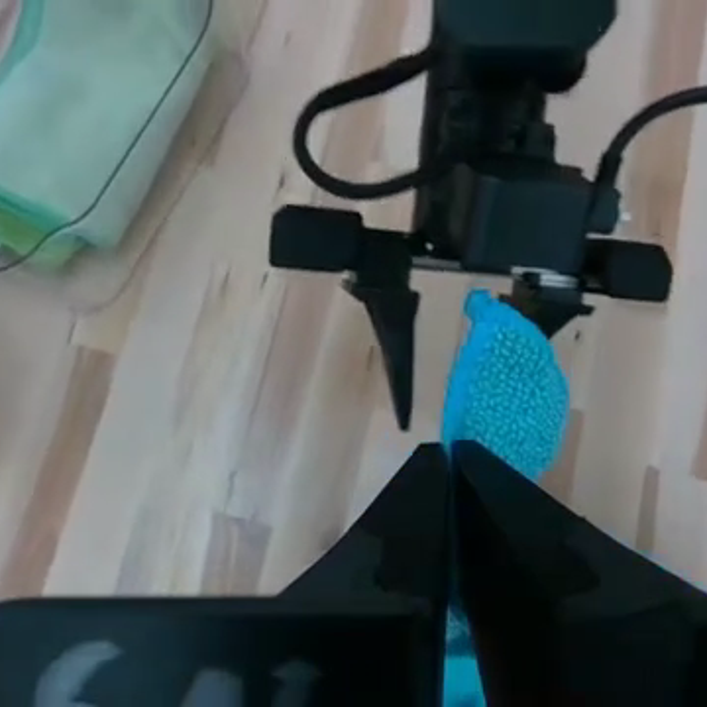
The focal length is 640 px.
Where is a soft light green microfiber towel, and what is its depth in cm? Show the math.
Location: (55, 154)
Endpoints: (4, 57), (170, 141)
Size in the image = √((170 - 4)² + (141 - 57)²) = 186 px
Physical size ≈ 13.1 cm
Depth = focal length × physical size / size in the image = 640 × 13.1 / 186 = 45.1 cm
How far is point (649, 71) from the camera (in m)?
0.472
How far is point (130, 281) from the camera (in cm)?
44.4
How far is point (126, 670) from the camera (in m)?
0.036
